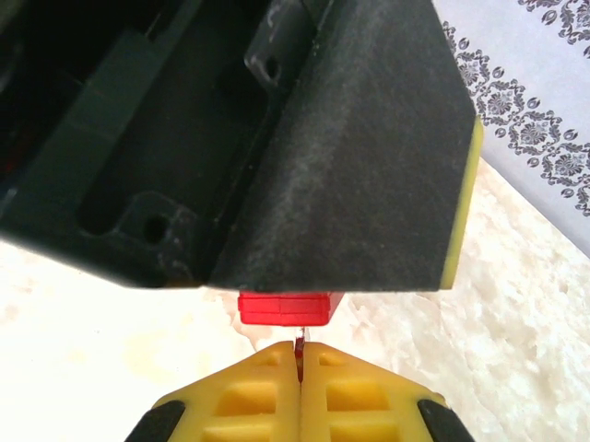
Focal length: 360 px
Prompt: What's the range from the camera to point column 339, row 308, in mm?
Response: approximately 361 mm

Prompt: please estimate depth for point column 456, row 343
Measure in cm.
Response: approximately 37.9 cm

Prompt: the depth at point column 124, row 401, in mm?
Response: approximately 276 mm

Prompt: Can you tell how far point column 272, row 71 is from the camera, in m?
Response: approximately 0.046 m

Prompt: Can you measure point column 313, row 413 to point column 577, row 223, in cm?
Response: approximately 58.5 cm

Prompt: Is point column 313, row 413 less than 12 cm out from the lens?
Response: yes

